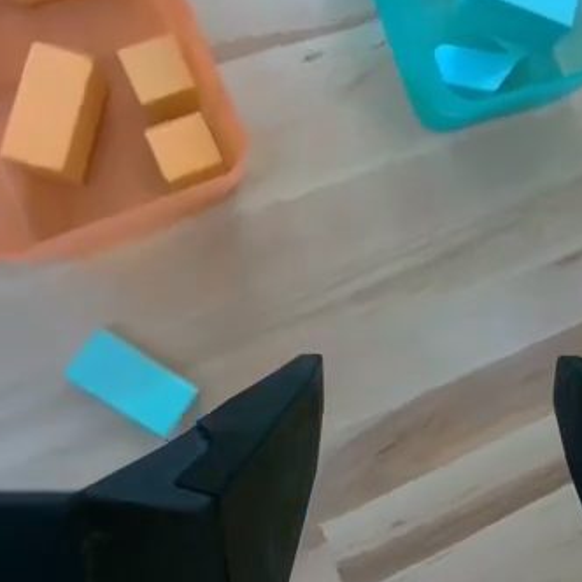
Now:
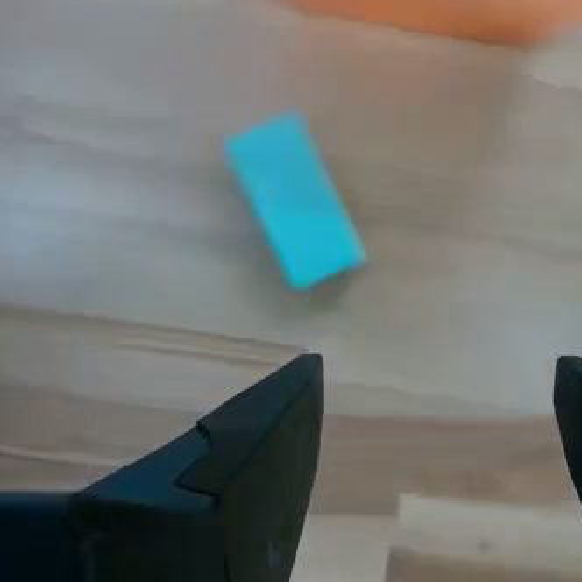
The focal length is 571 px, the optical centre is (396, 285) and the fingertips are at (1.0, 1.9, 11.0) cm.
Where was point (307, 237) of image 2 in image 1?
[150, 399]
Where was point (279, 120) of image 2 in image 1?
[91, 339]
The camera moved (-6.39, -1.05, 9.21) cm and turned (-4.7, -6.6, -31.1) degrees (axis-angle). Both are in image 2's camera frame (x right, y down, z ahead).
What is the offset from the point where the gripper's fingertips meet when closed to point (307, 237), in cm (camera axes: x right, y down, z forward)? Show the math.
In image 1: (150, 399)
Lens distortion: small
With the camera's turn undone = (150, 399) rotated by (4.7, 6.6, 31.1) degrees = (213, 230)
Disparity in x = 213 - 307 = -94 px
Pixels from centre = 213 - 396 = -183 px
Depth = (focal length * move right - pixels from centre * move ahead) / disparity = (571 * (-6.39) - (-183) * 9.21) / (-94) = (-3648.69 - (-1685.43)) / (-94) = -1963.26 / (-94) = 20.9 cm
Right of the camera = (x - centre x) * depth / focal length = (307 - 396) * 20.9 / 571 = -3.3 cm
Down from the camera = (y - centre y) * depth / focal length = (237 - 285) * 20.9 / 571 = -1.8 cm
From the fingertips = (right, down, depth) - fingertips = (-3.3, -1.8, 20.9) - (1.0, 1.9, 11.0) = (-4.3, -3.7, 9.9) cm
Between the fingers? no
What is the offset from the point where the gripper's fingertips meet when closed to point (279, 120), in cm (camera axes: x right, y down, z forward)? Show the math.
In image 1: (91, 339)
Lens distortion: small
With the camera's turn undone = (91, 339) rotated by (4.7, 6.6, 31.1) degrees = (194, 152)
Disparity in x = 194 - 279 = -85 px
Pixels from centre = 194 - 396 = -202 px
Depth = (focal length * move right - pixels from centre * move ahead) / disparity = (571 * (-6.39) - (-202) * 9.21) / (-85) = (-3648.69 - (-1860.42)) / (-85) = -1788.27 / (-85) = 21.0 cm
Right of the camera = (x - centre x) * depth / focal length = (279 - 396) * 21.0 / 571 = -4.3 cm
Down from the camera = (y - centre y) * depth / focal length = (120 - 285) * 21.0 / 571 = -6.1 cm
From the fingertips = (right, down, depth) - fingertips = (-4.3, -6.1, 21.0) - (1.0, 1.9, 11.0) = (-5.3, -8.0, 10.0) cm
Between the fingers? no
